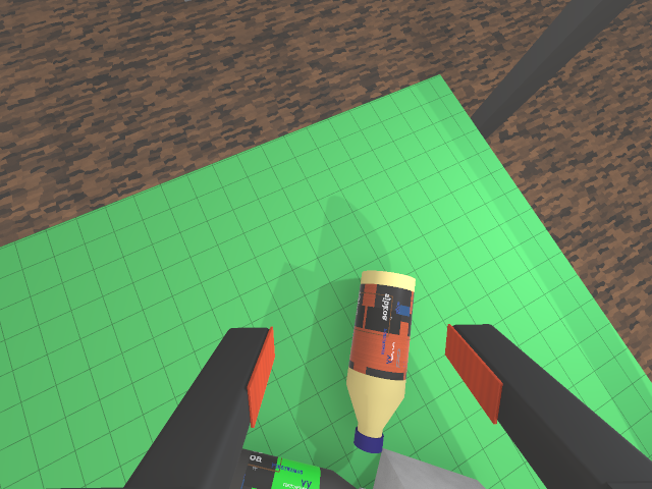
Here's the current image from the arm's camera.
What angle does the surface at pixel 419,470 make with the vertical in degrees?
0°
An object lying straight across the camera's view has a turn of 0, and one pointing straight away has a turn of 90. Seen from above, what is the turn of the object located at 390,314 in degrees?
80°
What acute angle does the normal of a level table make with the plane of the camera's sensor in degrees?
76°
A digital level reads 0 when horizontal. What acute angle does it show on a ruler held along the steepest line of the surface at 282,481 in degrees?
41°
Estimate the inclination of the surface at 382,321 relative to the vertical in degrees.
74°
